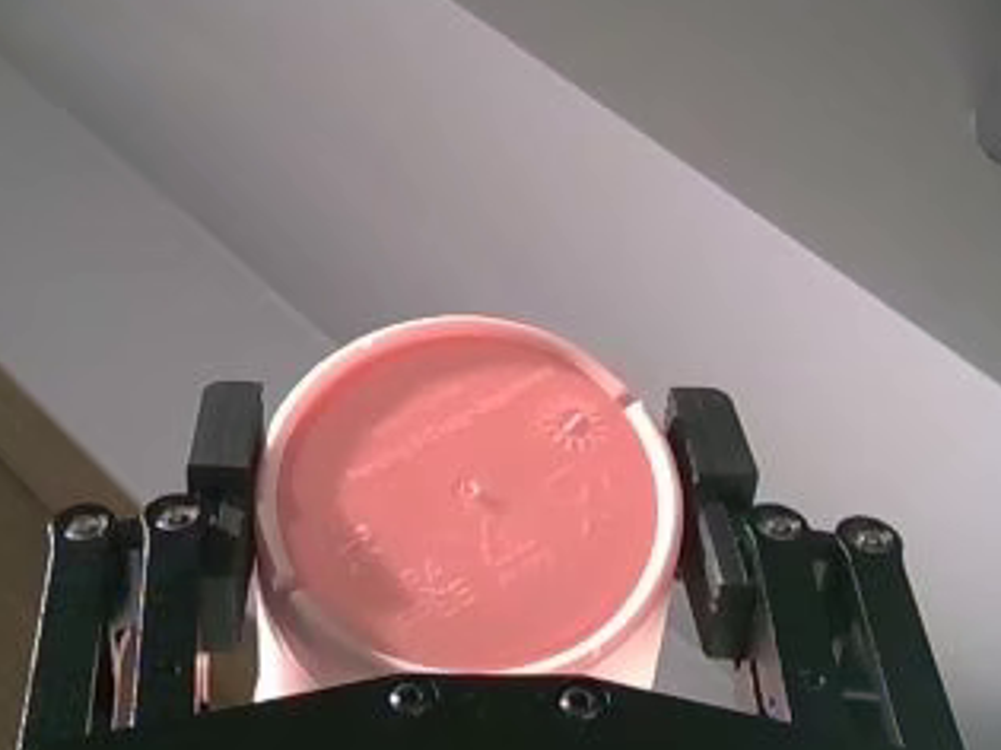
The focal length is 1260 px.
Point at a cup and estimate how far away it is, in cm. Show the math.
Location: (465, 548)
Edge pixels: (259, 510), (681, 495)
Span in the image = √((681 − 259)² + (510 − 495)²) = 422 px
True span ≈ 5.4 cm
Depth = focal length × true span ÷ span in the image = 1260 × 5.4 ÷ 422 = 16.1 cm
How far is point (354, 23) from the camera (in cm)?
82.0
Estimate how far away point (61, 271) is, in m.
1.284
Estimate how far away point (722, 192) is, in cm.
65.1
